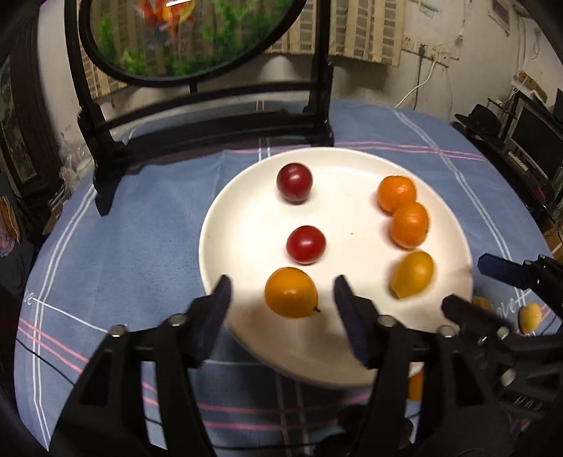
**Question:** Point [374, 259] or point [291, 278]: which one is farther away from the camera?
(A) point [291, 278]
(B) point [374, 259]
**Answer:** (B)

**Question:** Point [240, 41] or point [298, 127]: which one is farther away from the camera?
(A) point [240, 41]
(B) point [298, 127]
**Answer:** (B)

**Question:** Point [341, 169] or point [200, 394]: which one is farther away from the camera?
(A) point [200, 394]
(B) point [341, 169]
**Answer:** (B)

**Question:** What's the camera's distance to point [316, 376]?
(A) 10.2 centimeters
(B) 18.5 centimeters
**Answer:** (A)

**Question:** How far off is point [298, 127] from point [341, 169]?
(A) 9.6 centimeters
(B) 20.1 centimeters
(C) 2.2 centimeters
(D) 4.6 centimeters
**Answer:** (A)

